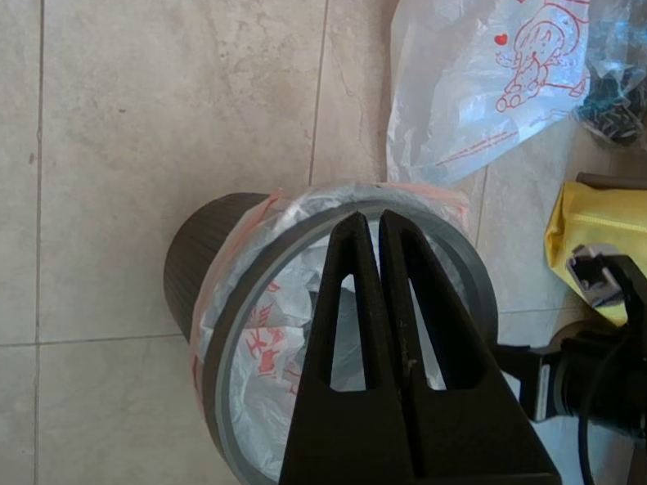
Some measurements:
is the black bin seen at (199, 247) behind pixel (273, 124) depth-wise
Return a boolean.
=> False
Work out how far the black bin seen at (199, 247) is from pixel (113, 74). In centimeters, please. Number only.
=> 21
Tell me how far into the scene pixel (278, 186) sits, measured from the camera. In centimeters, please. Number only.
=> 66
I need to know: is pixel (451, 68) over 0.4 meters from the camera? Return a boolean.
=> True
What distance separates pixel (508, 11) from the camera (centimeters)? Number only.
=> 61
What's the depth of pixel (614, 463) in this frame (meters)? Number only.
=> 1.12
